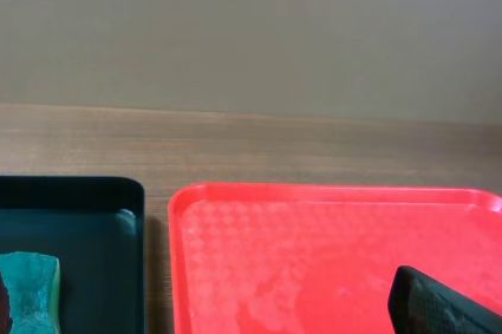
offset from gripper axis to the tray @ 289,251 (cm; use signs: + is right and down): [8.3, 16.7]
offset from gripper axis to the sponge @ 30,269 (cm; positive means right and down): [-12.1, 12.2]
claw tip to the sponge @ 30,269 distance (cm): 21.9
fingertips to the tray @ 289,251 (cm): 28.1
